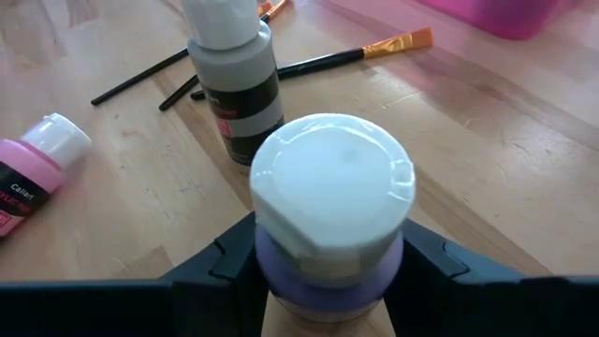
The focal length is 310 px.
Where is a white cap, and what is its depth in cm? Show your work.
Pixel: (223, 20)
Opposite edges: (189, 24), (258, 24)
Size in the image = 258 - 189 = 69 px
Real size: about 2.4 cm
Depth = focal length * real size / size in the image = 310 * 2.4 / 69 = 10.8 cm
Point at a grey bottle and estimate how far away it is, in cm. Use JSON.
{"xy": [229, 47], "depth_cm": 11.0}
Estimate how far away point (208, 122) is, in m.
0.198
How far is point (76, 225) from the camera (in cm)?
15.9
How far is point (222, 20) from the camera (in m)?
0.102
